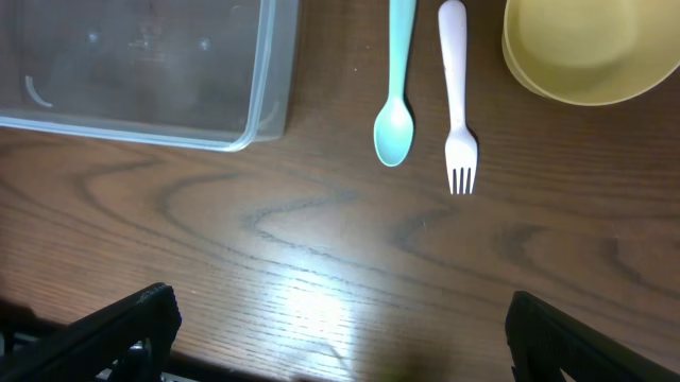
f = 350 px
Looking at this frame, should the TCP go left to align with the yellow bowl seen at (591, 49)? No
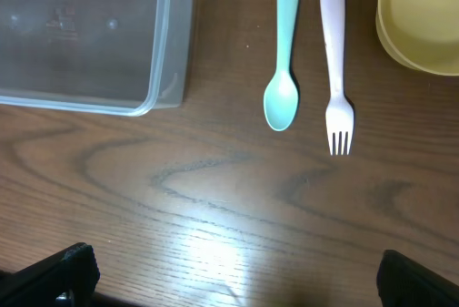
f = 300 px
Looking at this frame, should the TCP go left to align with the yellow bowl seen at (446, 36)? No
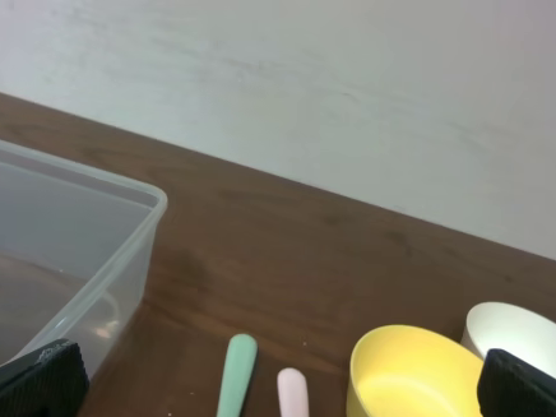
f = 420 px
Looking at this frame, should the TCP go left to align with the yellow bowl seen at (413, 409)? No
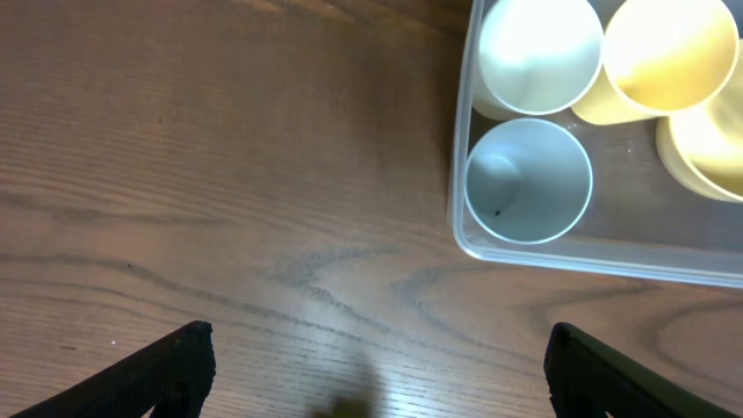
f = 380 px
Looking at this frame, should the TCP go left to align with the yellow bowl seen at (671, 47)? No
